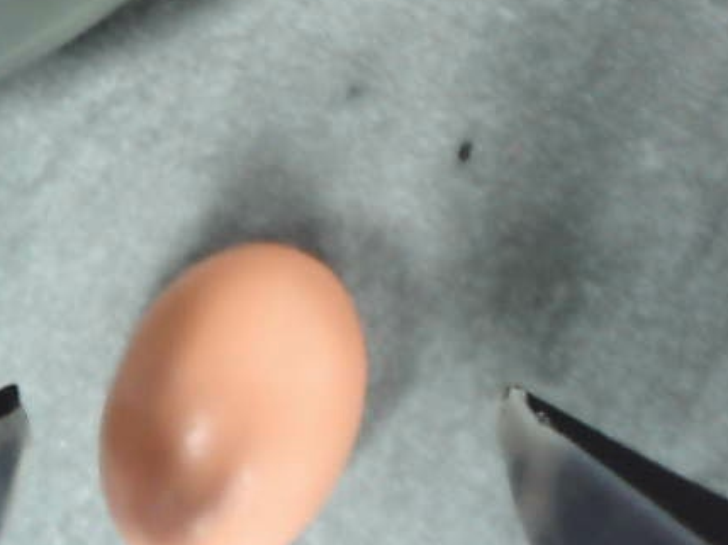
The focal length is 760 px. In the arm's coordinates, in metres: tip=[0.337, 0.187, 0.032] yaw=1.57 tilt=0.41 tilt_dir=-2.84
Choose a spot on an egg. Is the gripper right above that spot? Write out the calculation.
Egg: at (235, 408)
Where the gripper would land: (263, 405)
Offset right in the picture ≈ -0.003 m
Offset up in the picture ≈ 0.002 m
Picture right, in the arm's axes = (cos(yaw), sin(yaw)) = (cos(1.57), sin(1.57)) = (0.001, 1.000)
Picture up, in the arm's axes = (-sin(yaw), cos(yaw)) = (-1.000, 0.001)
Move = offset right * picture right + offset up * picture up = -0.003 * (0.001, 1.000) + 0.002 * (-1.000, 0.001) = (-0.002, -0.003) m
New position = tip + move = (0.337, 0.187) + (-0.002, -0.003) = (0.335, 0.184) m
Length of the move = sqrt((-0.002)^2 + (-0.003)^2) = 0.004 m
Lined up (within 0.02 m)? 0.004 < 0.02, so yes
